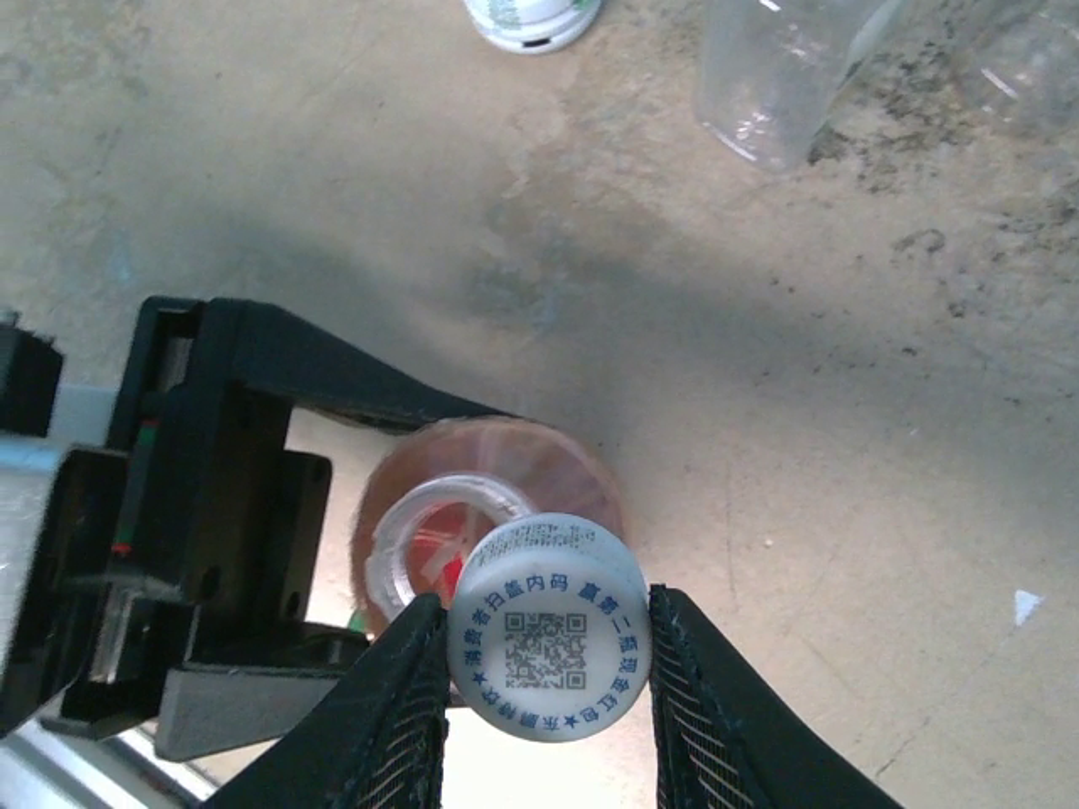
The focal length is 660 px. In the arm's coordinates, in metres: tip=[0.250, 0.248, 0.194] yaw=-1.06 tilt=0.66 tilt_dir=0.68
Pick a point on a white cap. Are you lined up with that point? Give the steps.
White cap: at (548, 610)
Where the gripper would land, going straight down: (549, 625)
Offset right in the image ≈ 0.001 m
Offset up in the image ≈ 0.003 m
Image right, in the arm's axes = (cos(yaw), sin(yaw)) = (cos(-1.06), sin(-1.06)) = (0.489, -0.872)
Image up, in the arm's axes = (-sin(yaw), cos(yaw)) = (0.872, 0.489)
Move = offset right × image right + offset up × image up = 0.001 × (0.489, -0.872) + 0.003 × (0.872, 0.489) = (0.003, 0.001) m
Target = tip + move = (0.250, 0.248) + (0.003, 0.001) = (0.253, 0.249) m
Distance to move = √(0.003² + 0.001²) = 0.003 m
Lined up (within 0.02 m)? 0.003 < 0.02, so yes
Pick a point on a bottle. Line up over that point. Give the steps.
Bottle: at (778, 58)
Where the gripper would land, going straight down: (549, 625)
Offset right in the image ≈ 0.066 m
Offset up in the image ≈ 0.173 m
Image right, in the arm's axes = (cos(yaw), sin(yaw)) = (cos(-1.06), sin(-1.06)) = (0.489, -0.872)
Image up, in the arm's axes = (-sin(yaw), cos(yaw)) = (0.872, 0.489)
Move = offset right × image right + offset up × image up = 0.066 × (0.489, -0.872) + 0.173 × (0.872, 0.489) = (0.183, 0.027) m
Target = tip + move = (0.250, 0.248) + (0.183, 0.027) = (0.433, 0.275) m
Distance to move = √(0.183² + 0.027²) = 0.185 m
Lined up already (within 0.02 m)? 0.185 ≥ 0.02, so no
